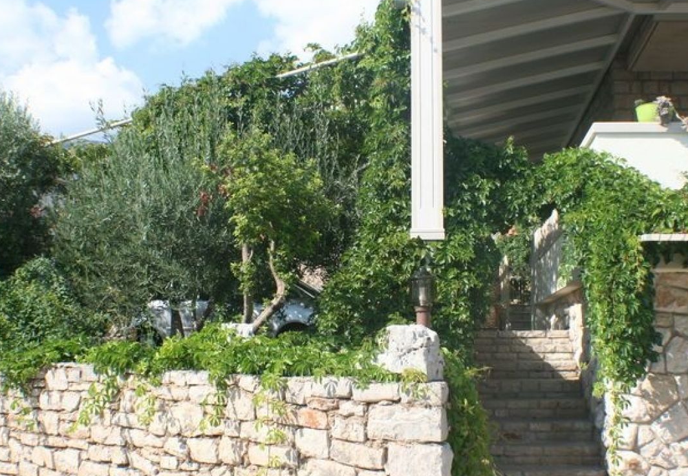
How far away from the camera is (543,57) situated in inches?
357

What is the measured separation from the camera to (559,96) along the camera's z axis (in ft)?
34.9

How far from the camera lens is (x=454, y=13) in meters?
7.77

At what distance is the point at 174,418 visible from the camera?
6.00 m

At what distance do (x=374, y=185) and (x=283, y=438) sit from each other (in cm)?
306

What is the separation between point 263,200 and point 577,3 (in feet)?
13.5

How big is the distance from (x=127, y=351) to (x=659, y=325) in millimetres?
4589

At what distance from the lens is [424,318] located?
257 inches

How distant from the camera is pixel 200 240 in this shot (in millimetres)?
8313

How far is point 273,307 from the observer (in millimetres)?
7602

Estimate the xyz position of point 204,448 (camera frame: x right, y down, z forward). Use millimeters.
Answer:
(-1087, 1644, 5788)

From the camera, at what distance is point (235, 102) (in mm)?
9372

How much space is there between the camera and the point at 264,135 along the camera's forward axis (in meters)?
8.17

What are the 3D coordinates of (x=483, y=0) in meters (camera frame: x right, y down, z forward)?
(1.44, -2.45, 7.70)

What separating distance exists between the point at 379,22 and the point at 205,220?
9.43 feet

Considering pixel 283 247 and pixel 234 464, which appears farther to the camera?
pixel 283 247

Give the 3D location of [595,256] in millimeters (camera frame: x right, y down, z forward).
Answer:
(2082, 156, 6147)

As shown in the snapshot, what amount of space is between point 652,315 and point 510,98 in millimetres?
5112

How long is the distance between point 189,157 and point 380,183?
2.38 meters

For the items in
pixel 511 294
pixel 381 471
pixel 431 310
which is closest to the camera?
pixel 381 471

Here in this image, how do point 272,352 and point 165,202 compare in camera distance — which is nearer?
point 272,352

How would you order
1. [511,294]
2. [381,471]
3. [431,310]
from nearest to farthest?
[381,471], [431,310], [511,294]

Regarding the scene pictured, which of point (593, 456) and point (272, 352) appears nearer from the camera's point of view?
point (272, 352)
